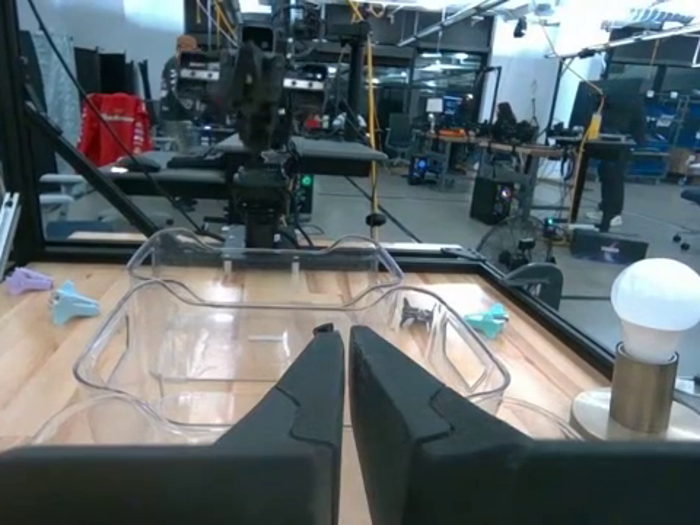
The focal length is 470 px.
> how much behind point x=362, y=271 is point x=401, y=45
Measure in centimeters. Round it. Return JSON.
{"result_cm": 393}
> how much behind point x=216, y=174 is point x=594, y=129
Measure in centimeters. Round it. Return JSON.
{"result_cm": 247}
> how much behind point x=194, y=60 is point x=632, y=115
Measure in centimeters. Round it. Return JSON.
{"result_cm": 313}
